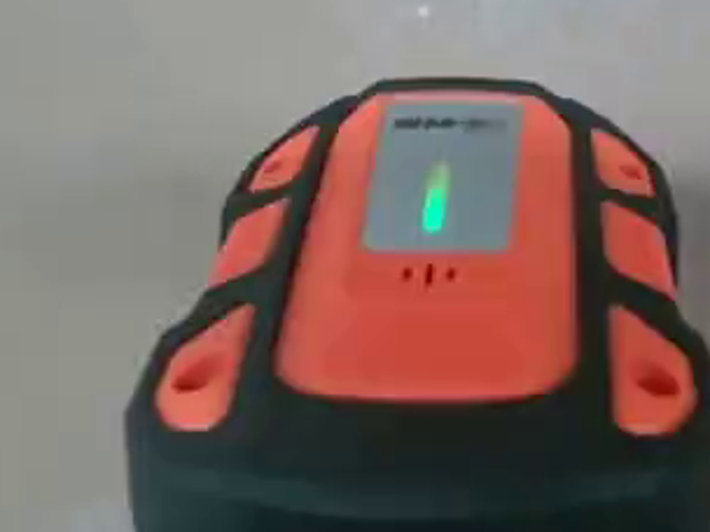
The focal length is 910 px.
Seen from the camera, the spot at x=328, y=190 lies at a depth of 11 centimetres.
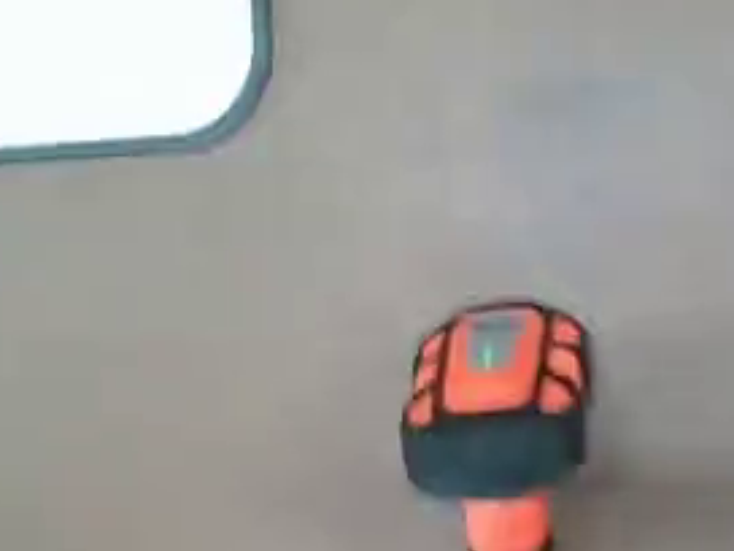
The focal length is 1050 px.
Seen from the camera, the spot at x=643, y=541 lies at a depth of 44 centimetres.
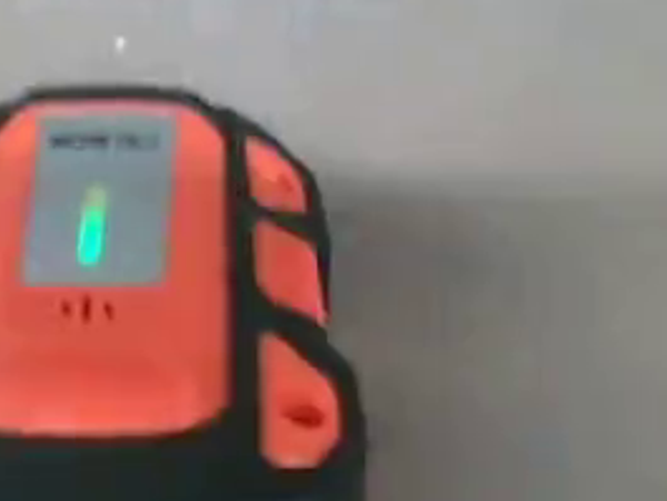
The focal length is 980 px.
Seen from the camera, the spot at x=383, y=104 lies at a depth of 19 centimetres.
